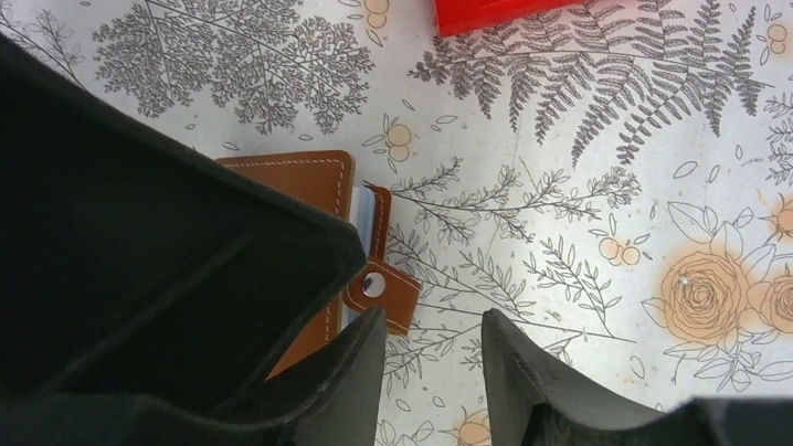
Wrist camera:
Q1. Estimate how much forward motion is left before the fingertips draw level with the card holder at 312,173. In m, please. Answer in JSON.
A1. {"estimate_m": 0.043}

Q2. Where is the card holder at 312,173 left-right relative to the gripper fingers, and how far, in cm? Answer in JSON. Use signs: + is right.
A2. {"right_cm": -4.1}

